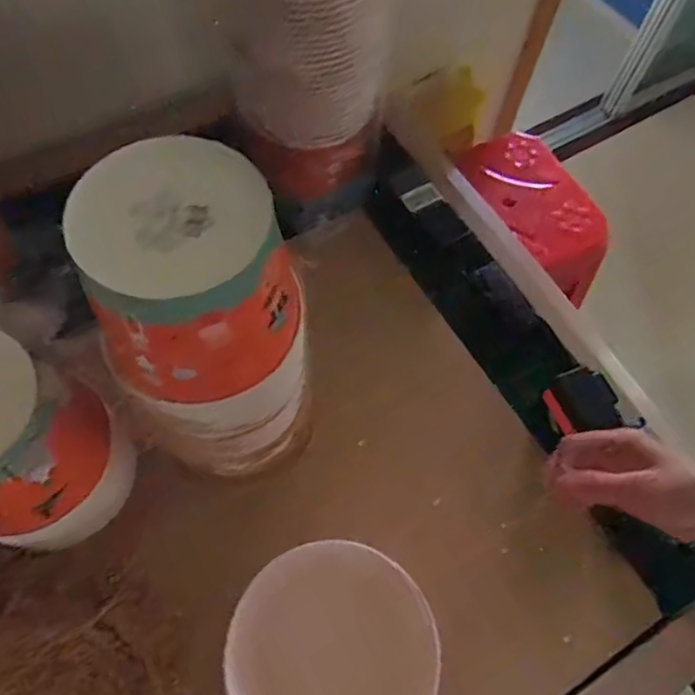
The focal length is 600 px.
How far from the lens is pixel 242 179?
394mm

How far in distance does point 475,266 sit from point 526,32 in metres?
0.935

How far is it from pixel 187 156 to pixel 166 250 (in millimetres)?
68

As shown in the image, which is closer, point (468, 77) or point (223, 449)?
point (223, 449)

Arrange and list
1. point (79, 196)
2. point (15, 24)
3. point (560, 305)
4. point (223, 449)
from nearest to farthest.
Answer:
point (79, 196) < point (223, 449) < point (15, 24) < point (560, 305)

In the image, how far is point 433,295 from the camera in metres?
0.769

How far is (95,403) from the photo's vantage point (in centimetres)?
53.7

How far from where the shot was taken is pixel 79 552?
0.568m

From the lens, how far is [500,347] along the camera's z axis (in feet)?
2.309

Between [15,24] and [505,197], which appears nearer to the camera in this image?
[15,24]

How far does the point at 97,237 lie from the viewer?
1.195 feet

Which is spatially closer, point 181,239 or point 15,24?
point 181,239

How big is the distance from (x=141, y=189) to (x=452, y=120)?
853 mm

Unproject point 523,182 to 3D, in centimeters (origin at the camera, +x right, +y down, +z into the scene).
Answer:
(31.7, -29.7, 107.4)

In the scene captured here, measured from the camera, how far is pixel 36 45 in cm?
63.5

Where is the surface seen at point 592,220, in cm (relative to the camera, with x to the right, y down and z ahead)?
(43.9, -22.7, 106.6)

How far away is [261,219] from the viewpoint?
0.387m

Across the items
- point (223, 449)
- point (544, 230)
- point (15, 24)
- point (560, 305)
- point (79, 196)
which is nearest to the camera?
point (79, 196)

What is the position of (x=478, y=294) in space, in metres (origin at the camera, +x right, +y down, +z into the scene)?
(0.161, -0.065, 0.729)

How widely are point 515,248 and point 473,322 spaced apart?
14.1 cm

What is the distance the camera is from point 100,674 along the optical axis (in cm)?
53.6

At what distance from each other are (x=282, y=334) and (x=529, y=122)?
209.0cm

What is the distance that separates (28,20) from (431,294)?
541mm
